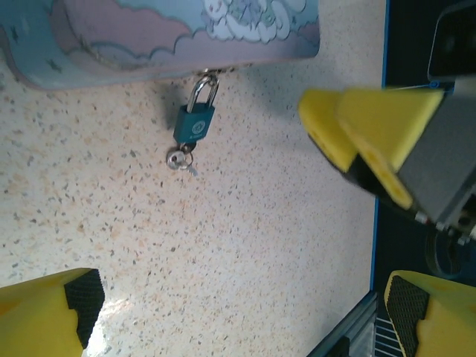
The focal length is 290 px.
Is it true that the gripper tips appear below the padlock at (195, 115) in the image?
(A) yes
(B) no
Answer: A
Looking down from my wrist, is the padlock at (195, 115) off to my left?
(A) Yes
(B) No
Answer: A
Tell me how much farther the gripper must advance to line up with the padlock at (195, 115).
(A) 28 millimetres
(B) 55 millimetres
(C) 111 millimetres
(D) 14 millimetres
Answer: C
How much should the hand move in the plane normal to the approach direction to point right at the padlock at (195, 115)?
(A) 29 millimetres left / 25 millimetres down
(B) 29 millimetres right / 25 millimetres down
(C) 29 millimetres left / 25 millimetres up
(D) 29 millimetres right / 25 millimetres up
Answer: C
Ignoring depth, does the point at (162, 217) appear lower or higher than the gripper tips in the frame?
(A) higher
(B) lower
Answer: A
